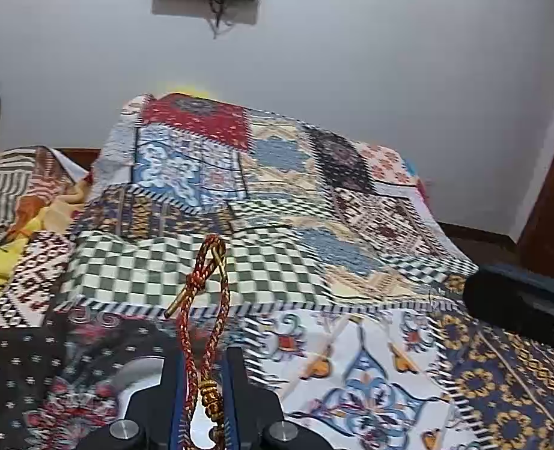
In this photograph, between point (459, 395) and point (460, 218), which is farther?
point (460, 218)

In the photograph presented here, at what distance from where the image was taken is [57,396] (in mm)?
215

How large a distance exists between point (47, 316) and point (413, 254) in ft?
1.950

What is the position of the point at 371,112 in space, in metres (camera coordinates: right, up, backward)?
(0.449, 0.522, -1.632)

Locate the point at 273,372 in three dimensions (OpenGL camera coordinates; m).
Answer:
(0.000, -0.121, -0.287)

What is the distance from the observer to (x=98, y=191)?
1.912 ft

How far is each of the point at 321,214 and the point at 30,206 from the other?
679 millimetres

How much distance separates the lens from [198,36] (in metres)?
1.338

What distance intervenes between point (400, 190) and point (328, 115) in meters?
0.859

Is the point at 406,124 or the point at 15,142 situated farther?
the point at 406,124

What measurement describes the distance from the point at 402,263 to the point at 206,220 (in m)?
0.318

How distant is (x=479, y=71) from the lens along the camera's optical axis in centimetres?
158.2

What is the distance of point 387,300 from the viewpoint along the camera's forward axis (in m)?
0.375

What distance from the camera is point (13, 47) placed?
1.145m

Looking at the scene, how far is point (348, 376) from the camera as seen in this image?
0.297m

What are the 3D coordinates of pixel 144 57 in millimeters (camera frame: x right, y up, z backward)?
(-507, 701, -1336)

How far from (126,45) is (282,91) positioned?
678mm

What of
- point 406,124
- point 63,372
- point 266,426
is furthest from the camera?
point 406,124

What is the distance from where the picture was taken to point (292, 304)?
0.334 m

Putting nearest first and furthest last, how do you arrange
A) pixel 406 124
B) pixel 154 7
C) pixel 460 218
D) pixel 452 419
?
pixel 452 419
pixel 154 7
pixel 406 124
pixel 460 218

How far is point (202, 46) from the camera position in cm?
136.2

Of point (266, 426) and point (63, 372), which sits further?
point (63, 372)

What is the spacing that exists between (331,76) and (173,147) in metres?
1.090
